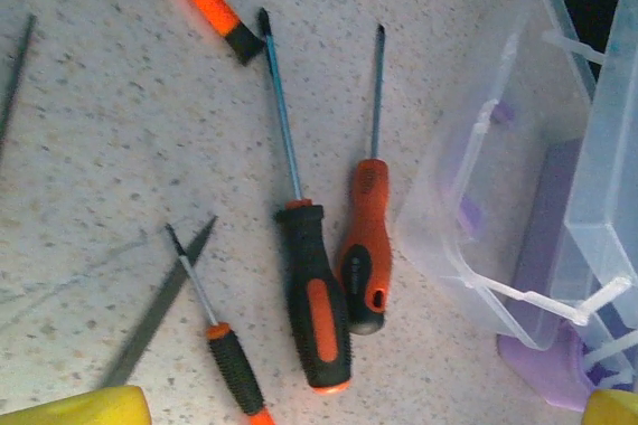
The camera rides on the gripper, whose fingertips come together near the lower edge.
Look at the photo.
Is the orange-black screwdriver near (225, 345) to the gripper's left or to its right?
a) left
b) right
a

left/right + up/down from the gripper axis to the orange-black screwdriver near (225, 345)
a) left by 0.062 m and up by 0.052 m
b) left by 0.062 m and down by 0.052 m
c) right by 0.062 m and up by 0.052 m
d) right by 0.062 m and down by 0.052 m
b

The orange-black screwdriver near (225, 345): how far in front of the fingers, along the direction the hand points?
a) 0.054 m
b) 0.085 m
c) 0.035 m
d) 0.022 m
b

